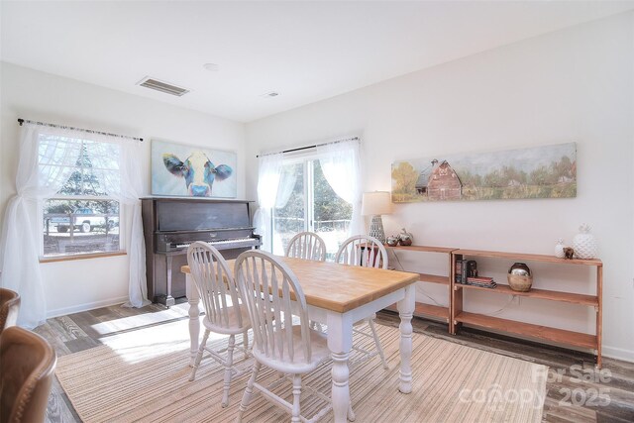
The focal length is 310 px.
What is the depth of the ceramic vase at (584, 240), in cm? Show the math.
Edge pixels: (584, 224), (584, 259)
True size ≈ 26.9 cm
Apparent size = 259 − 224 = 35 px
Distance = focal length × true size ÷ apparent size = 310 × 26.9 ÷ 35 = 238.3 cm
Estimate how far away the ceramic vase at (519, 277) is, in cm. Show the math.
Edge pixels: (519, 262), (519, 292)
True size ≈ 24.9 cm
Apparent size = 292 − 262 = 30 px
Distance = focal length × true size ÷ apparent size = 310 × 24.9 ÷ 30 = 257.3 cm
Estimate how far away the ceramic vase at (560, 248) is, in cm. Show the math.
Edge pixels: (559, 238), (559, 258)
True size ≈ 15.8 cm
Apparent size = 258 − 238 = 20 px
Distance = focal length × true size ÷ apparent size = 310 × 15.8 ÷ 20 = 244.9 cm
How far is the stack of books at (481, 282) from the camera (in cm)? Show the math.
Edge pixels: (466, 280), (496, 283)
True size ≈ 27.6 cm
Apparent size = √((496 − 466)² + (283 − 280)²) = 30 px
Distance = focal length × true size ÷ apparent size = 310 × 27.6 ÷ 30 = 285.2 cm
